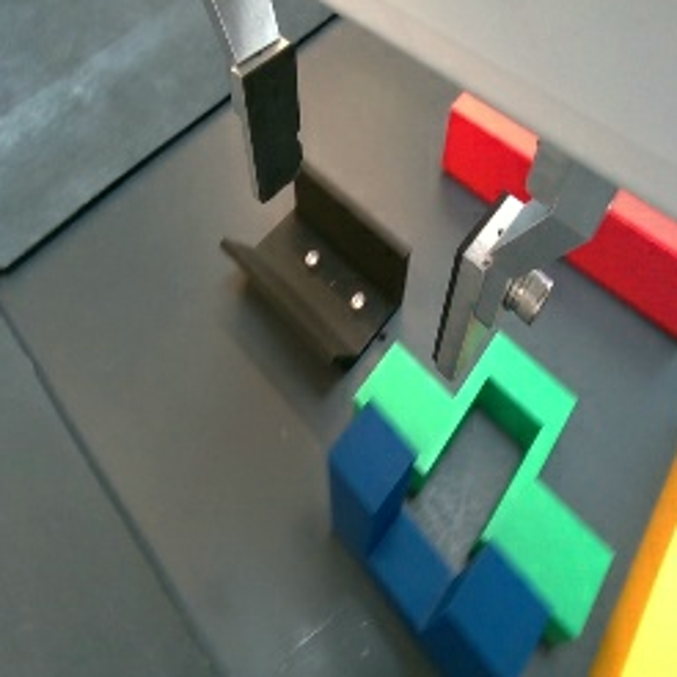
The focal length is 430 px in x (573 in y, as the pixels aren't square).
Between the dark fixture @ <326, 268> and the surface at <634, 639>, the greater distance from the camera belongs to the dark fixture @ <326, 268>.
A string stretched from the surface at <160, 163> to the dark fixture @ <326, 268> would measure 20 cm.
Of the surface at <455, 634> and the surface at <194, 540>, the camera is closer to the surface at <455, 634>.
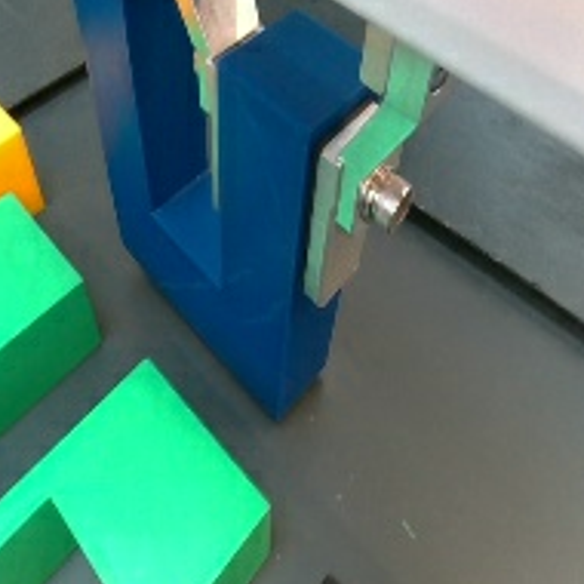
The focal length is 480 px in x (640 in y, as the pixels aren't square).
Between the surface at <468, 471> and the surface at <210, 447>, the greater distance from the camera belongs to the surface at <468, 471>.
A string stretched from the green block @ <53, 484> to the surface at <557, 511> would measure 17 cm.
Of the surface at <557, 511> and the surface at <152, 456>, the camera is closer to the surface at <152, 456>.
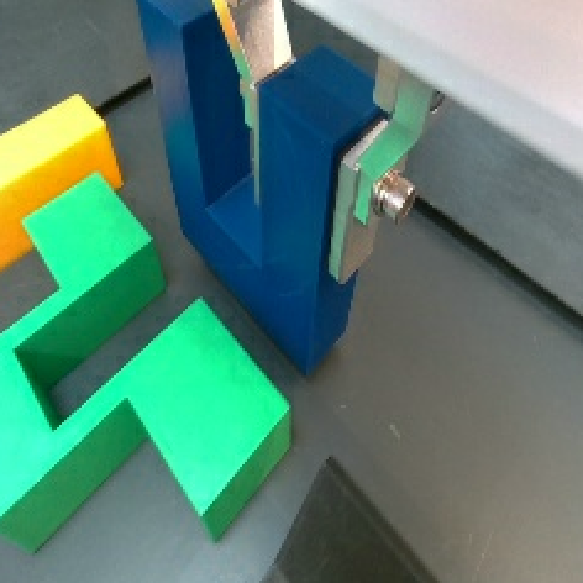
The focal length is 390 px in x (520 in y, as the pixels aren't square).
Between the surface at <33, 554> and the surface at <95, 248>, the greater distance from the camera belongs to the surface at <95, 248>.
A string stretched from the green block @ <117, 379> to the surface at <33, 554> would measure 6 cm.
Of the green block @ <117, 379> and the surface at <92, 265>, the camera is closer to the green block @ <117, 379>.
